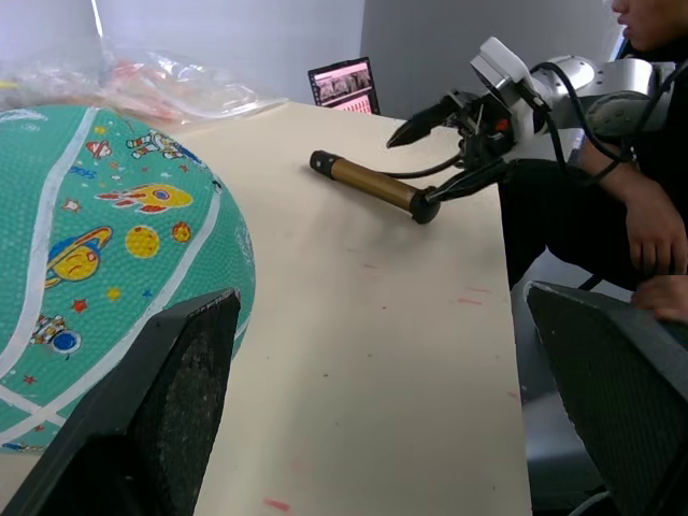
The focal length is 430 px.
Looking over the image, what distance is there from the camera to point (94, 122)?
0.637ft

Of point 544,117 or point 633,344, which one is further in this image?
point 544,117

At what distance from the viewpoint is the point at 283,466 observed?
0.737ft

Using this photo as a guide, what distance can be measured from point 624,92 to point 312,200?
31.5 cm

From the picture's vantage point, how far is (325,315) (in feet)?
1.075

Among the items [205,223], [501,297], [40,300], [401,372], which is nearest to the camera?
[40,300]

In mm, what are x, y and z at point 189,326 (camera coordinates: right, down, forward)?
(-26, 12, 73)

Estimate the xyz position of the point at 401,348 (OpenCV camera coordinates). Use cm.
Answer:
(4.2, 6.4, 30.5)

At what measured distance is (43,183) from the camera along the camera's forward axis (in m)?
0.159

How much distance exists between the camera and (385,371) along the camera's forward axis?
286 mm

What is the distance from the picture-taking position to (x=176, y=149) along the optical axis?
0.212 meters

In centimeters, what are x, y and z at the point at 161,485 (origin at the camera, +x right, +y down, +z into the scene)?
(-2.6, 3.3, 6.1)

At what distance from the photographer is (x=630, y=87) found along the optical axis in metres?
0.365

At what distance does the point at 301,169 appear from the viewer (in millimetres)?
551

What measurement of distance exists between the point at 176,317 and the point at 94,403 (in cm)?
2.0

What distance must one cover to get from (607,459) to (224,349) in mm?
76

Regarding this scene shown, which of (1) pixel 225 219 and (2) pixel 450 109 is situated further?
(2) pixel 450 109

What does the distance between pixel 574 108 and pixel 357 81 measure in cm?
84.5

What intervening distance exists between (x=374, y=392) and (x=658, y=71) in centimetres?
38.1

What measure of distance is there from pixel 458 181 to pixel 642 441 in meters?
0.348

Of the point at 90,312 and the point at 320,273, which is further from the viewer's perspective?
the point at 320,273

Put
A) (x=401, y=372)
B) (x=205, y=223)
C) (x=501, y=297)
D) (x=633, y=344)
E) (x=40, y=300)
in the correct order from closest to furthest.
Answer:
(x=633, y=344) → (x=40, y=300) → (x=205, y=223) → (x=401, y=372) → (x=501, y=297)

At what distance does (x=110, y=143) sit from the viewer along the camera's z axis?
188mm
